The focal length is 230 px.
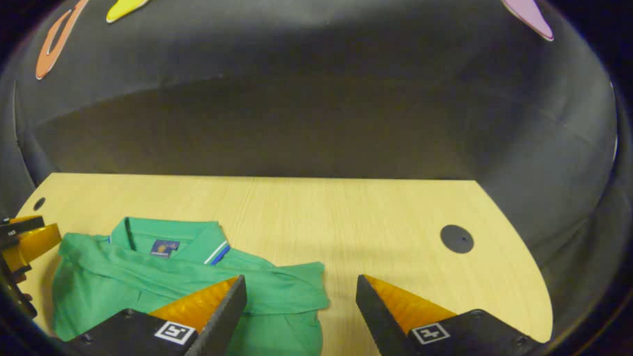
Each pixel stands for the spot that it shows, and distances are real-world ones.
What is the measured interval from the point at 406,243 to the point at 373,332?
0.525 feet

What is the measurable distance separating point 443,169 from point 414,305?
0.301m

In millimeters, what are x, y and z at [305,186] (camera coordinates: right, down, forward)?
(-16, 15, 319)

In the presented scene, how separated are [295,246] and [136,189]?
292 millimetres

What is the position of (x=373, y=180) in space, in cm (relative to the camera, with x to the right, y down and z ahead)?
(9.1, 0.5, 34.3)

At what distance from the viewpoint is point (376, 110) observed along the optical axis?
24.8 centimetres

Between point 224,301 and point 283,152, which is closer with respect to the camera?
point 224,301

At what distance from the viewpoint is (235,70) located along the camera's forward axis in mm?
204

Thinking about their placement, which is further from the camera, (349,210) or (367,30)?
(349,210)

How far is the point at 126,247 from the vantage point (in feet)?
0.580

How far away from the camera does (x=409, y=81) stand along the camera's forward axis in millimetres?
216

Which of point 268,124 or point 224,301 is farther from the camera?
point 268,124

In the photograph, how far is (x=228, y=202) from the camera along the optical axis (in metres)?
0.279

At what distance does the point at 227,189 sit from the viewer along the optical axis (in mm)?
303

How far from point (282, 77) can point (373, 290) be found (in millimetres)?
235

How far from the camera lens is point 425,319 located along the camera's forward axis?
7.7cm

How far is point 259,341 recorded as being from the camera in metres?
0.128
